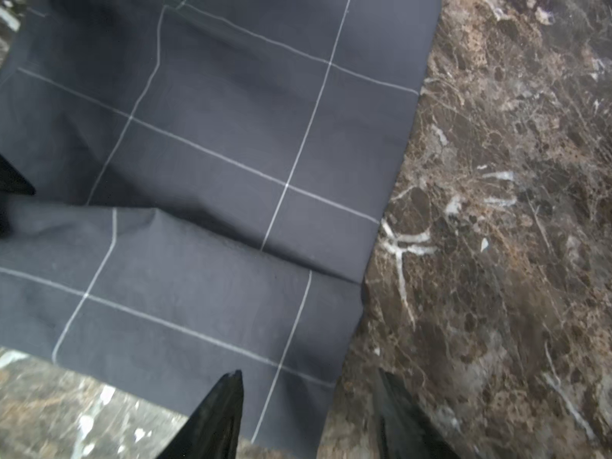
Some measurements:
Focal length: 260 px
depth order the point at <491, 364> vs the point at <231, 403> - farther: point at <491, 364>
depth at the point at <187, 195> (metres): 0.146
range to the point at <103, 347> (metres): 0.134
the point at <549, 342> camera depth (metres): 0.164
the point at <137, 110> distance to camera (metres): 0.149
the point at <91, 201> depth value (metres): 0.138
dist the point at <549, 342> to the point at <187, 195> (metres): 0.240
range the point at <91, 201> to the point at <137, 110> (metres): 0.054
